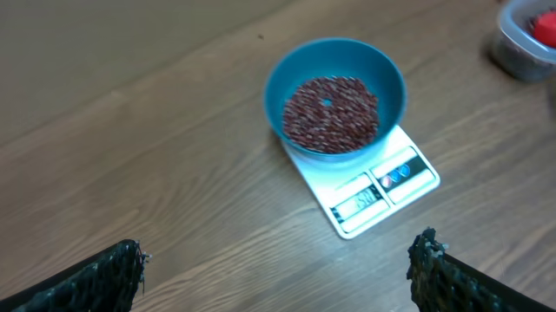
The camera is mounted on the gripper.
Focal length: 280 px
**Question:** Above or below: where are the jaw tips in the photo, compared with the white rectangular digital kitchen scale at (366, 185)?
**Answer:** Below.

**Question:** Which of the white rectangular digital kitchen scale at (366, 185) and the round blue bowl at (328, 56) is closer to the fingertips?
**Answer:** The white rectangular digital kitchen scale.

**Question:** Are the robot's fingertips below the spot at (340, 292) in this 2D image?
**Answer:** No.

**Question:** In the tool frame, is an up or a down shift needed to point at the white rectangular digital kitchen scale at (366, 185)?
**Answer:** Down.

